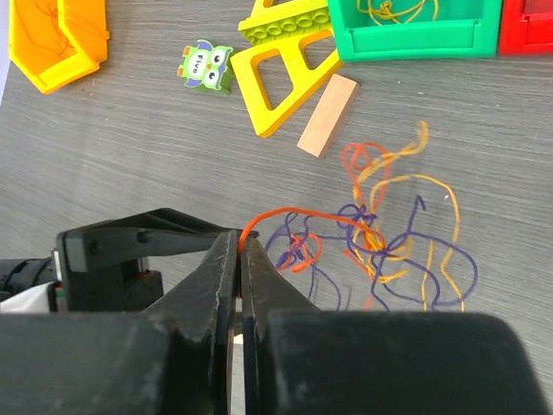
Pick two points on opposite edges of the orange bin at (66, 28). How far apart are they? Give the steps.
Actual size: about 13.6 cm
Edge pixels: (9, 30), (106, 30)
Apparent size = 106 - 9 = 97 px
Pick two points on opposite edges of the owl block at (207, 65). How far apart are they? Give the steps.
Actual size: about 5.0 cm
Edge pixels: (201, 90), (213, 45)
Apparent size = sqrt((213 - 201)^2 + (90 - 45)^2) = 47 px
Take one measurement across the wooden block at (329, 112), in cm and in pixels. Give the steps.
Actual size: about 7.4 cm
Edge pixels: (309, 152), (347, 78)
Apparent size = sqrt((347 - 309)^2 + (152 - 78)^2) = 83 px
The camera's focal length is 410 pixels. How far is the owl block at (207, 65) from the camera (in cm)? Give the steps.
Depth = focal length * actual size / apparent size = 410 * 5.0 / 47 = 43.6 cm
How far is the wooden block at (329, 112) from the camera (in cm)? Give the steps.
Depth = focal length * actual size / apparent size = 410 * 7.4 / 83 = 36.6 cm
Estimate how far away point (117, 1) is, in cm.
57.1
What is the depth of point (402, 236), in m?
0.346
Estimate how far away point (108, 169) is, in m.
0.550
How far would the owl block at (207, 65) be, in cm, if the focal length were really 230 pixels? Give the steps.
Depth = focal length * actual size / apparent size = 230 * 5.0 / 47 = 24.5 cm
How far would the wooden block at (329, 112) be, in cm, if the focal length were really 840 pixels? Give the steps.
Depth = focal length * actual size / apparent size = 840 * 7.4 / 83 = 74.9 cm
